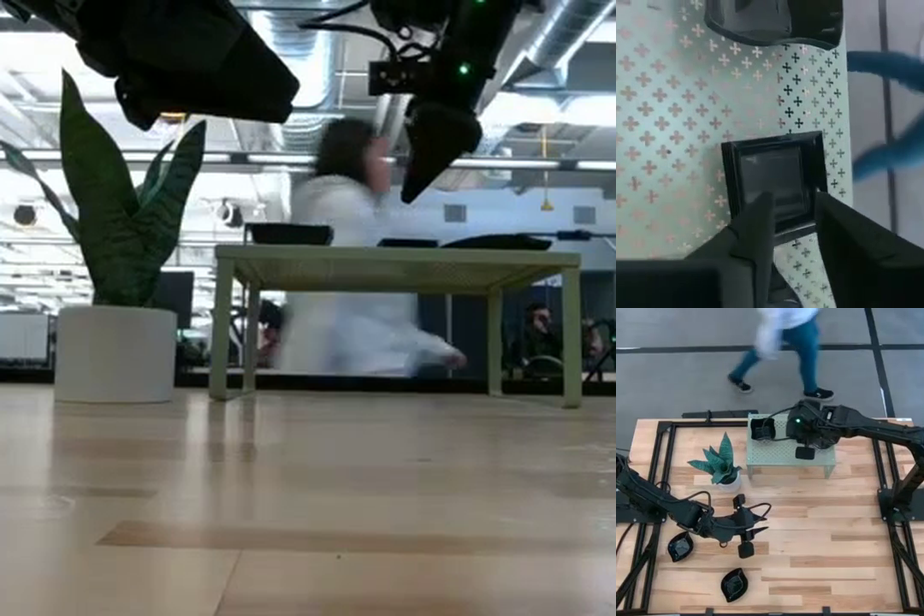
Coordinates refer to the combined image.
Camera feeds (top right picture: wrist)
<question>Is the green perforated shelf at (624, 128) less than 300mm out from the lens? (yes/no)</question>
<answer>yes</answer>
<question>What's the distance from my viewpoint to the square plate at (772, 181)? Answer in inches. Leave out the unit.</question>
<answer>6.4</answer>
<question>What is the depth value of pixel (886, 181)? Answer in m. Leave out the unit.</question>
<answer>1.610</answer>
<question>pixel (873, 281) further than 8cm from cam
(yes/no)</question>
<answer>no</answer>
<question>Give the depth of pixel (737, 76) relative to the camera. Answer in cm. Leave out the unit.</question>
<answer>17.6</answer>
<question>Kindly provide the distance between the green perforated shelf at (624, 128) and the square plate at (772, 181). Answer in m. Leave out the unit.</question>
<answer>0.084</answer>
